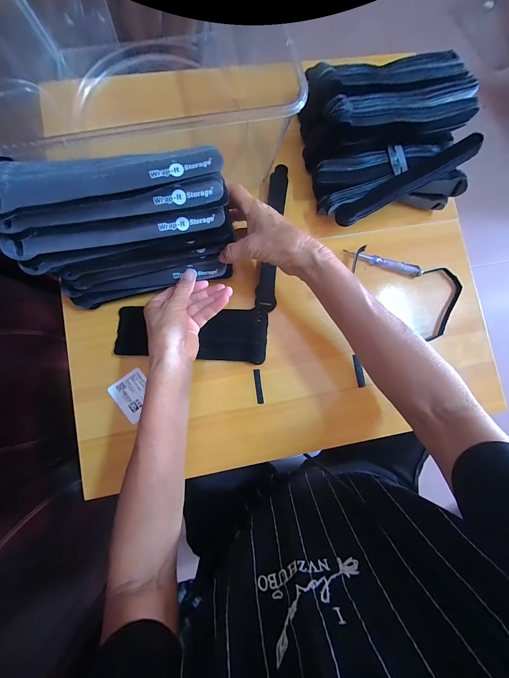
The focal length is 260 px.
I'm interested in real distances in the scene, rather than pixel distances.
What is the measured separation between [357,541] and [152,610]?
191mm

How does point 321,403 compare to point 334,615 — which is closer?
point 334,615

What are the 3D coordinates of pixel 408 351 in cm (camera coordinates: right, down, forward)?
(15.7, 1.3, 26.8)

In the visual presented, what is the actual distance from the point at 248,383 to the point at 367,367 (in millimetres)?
154

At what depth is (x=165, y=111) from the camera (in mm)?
374

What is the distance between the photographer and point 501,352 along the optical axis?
1.21 m

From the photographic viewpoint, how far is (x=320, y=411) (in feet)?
1.21

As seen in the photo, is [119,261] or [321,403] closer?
[119,261]

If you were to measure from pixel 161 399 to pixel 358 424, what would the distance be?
26.8 centimetres

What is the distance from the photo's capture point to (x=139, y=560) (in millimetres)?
248

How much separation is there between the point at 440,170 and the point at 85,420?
0.56 m

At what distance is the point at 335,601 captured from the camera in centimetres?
19.4

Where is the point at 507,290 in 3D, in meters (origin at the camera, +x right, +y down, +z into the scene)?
(1.132, -0.219, 1.175)

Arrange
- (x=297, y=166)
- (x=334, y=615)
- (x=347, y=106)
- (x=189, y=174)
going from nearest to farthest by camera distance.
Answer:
(x=334, y=615) → (x=189, y=174) → (x=347, y=106) → (x=297, y=166)

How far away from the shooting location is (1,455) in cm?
37.6

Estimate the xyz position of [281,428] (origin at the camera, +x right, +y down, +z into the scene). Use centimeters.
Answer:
(3.8, 12.6, 36.7)

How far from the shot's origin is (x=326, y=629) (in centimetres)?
16.9

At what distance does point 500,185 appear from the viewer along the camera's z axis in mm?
1195

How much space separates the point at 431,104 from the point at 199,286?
365 millimetres

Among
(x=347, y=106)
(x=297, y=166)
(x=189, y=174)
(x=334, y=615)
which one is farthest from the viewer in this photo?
(x=297, y=166)

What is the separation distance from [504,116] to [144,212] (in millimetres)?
1638

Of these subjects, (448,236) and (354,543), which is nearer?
(354,543)

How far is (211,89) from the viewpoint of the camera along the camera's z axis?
1.307ft
